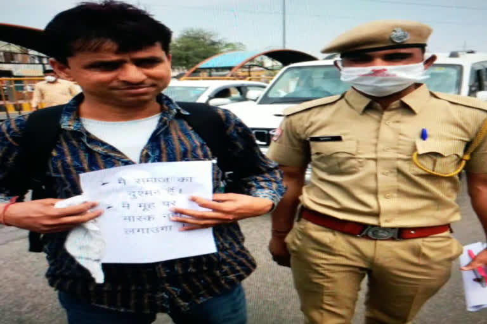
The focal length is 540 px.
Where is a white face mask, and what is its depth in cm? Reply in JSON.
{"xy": [383, 78], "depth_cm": 122.9}
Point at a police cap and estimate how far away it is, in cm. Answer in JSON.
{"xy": [381, 37], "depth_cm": 121.8}
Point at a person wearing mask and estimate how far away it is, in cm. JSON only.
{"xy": [52, 91], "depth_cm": 456.0}
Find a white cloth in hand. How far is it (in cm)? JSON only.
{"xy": [85, 242], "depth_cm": 95.0}
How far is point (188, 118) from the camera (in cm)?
103.3
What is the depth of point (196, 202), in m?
0.96
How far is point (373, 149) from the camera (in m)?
1.21
